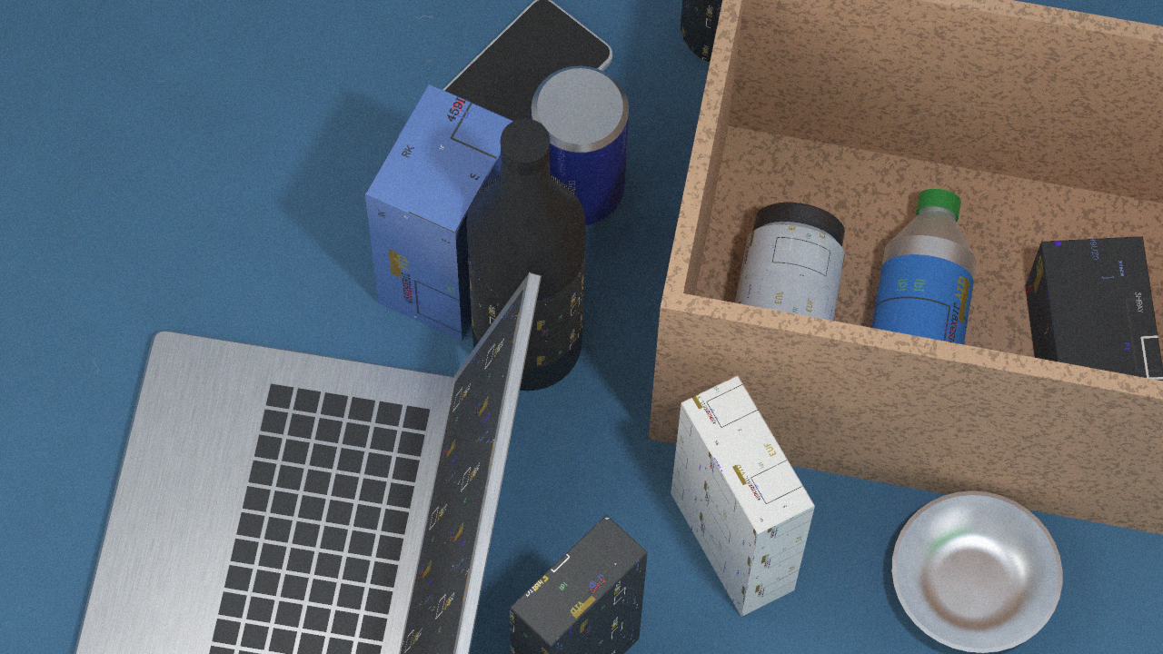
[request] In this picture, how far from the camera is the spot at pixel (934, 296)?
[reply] approx. 199 cm
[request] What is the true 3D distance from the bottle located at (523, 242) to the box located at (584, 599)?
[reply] approx. 23 cm
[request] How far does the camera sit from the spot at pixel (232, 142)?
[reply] approx. 211 cm
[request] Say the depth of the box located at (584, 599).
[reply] approx. 179 cm
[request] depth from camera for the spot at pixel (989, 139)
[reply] approx. 206 cm
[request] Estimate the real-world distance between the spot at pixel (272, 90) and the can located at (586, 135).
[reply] approx. 27 cm
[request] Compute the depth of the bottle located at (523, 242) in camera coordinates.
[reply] approx. 184 cm
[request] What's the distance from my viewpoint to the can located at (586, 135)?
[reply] approx. 198 cm
